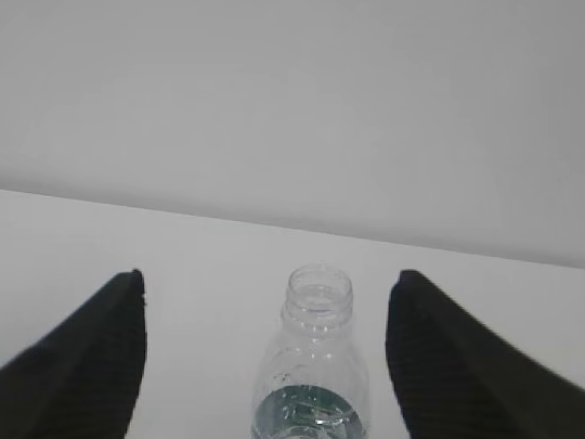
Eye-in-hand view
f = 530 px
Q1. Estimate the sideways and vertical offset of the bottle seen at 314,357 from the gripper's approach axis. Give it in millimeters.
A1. right by 24mm, down by 96mm

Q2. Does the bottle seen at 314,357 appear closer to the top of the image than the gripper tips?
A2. no

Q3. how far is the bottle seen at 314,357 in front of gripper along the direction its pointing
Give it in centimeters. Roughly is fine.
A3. 8cm

